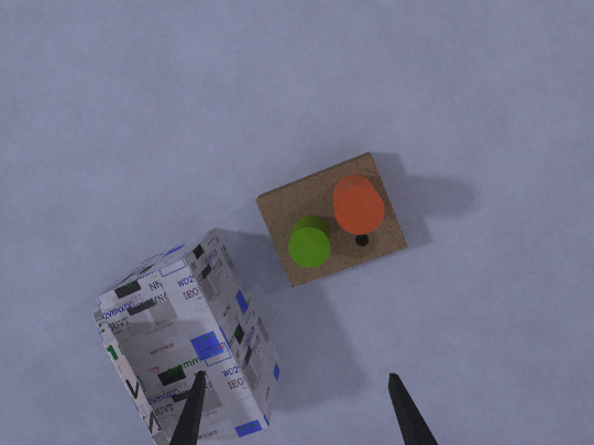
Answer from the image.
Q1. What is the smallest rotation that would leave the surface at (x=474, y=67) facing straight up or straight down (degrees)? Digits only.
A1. 0

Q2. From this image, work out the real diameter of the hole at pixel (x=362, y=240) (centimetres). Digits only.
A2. 1.1

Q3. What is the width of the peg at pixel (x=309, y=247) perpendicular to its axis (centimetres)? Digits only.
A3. 3.0

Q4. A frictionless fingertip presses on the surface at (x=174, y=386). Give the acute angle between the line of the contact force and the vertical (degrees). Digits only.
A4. 0

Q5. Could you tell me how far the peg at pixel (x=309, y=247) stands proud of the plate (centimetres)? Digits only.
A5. 4.1

